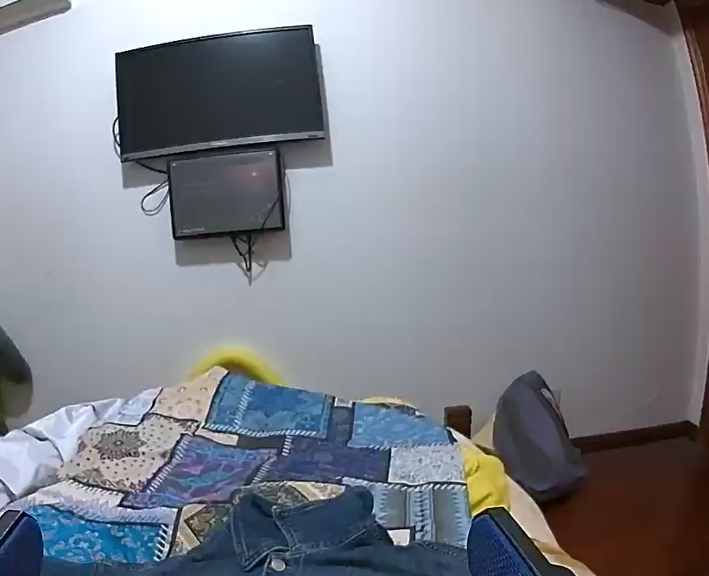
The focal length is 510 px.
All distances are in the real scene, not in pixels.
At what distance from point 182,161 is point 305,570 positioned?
1.530m

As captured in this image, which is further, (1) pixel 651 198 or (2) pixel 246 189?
(1) pixel 651 198

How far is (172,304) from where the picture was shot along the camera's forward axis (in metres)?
1.819

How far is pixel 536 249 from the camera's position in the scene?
1942mm

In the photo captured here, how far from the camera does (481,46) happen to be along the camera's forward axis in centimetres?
185.0

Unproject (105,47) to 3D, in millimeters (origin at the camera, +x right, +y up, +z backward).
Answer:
(-932, 1018, -1698)

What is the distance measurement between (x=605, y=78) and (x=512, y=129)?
59.0 cm

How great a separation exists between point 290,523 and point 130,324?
57.12 inches

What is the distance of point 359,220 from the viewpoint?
1.862 meters

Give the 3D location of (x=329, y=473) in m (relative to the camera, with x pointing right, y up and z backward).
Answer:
(-0.034, -0.294, -0.770)

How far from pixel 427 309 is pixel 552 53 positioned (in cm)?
124.2

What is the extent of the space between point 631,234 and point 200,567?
2113mm

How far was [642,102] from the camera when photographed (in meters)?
1.948

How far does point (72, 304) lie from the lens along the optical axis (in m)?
1.772

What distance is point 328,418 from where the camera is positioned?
1.037 meters

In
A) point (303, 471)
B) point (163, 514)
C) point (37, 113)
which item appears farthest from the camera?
point (37, 113)

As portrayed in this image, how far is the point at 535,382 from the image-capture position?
72.94 inches

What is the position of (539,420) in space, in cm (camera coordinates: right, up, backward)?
(70.6, -46.3, -175.8)

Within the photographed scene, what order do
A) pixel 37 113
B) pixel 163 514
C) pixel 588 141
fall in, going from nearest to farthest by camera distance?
pixel 163 514, pixel 37 113, pixel 588 141

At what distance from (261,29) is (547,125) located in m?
1.164

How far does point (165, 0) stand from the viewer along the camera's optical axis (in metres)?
1.704

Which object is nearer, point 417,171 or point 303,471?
point 303,471

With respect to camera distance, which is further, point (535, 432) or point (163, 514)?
point (535, 432)
